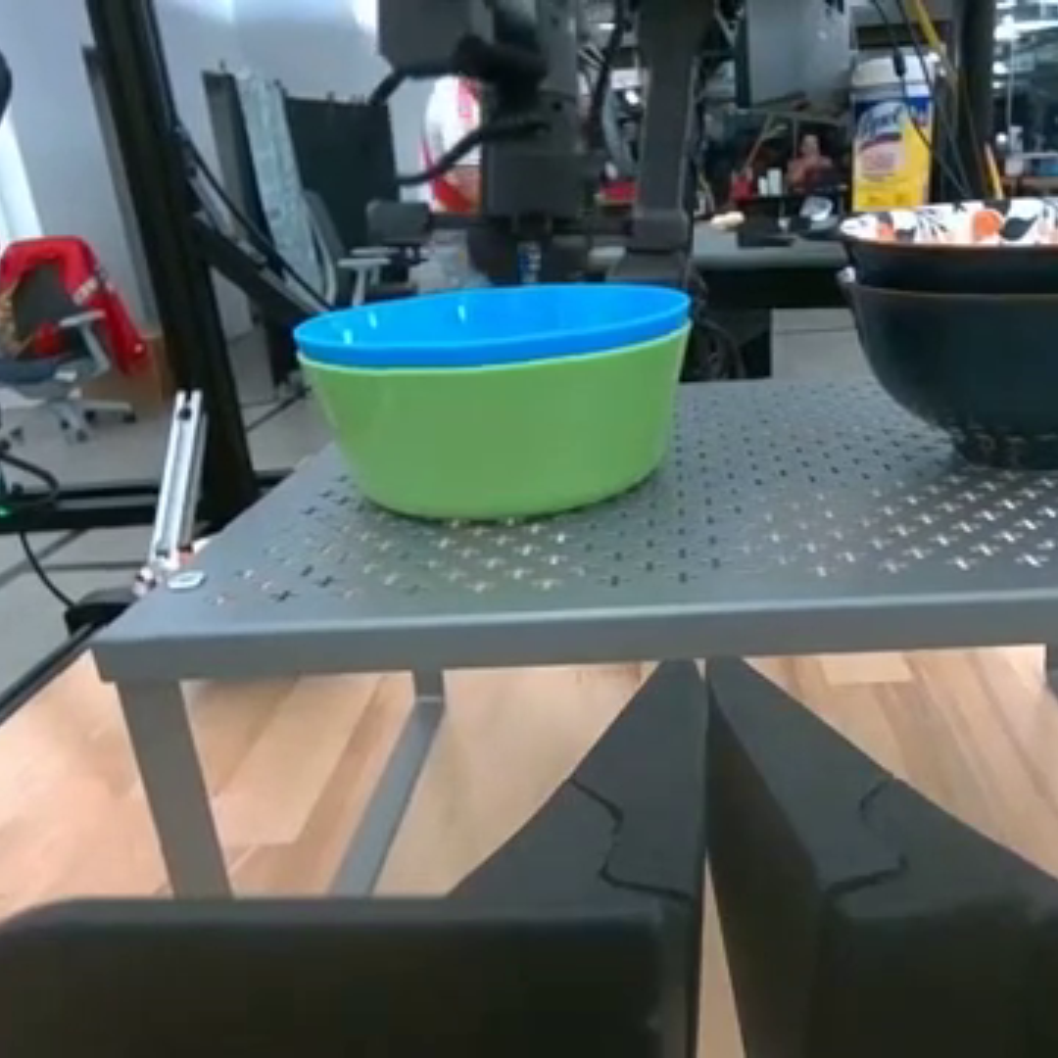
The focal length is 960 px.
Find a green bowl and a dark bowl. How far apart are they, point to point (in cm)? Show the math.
Green bowl: pixel (506, 421), depth ≈ 24.4 cm
Dark bowl: pixel (1050, 351), depth ≈ 22.9 cm
Difference in the image plane ≈ 13.4 cm
Depth difference = 24.4 - 22.9 = 1.5 cm
Distance = √(difference in the image plane² + depth difference²) = √(13.4² + 1.5²) = 13.5 cm
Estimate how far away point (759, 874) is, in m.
0.078
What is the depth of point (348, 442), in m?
0.267
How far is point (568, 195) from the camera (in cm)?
53.1
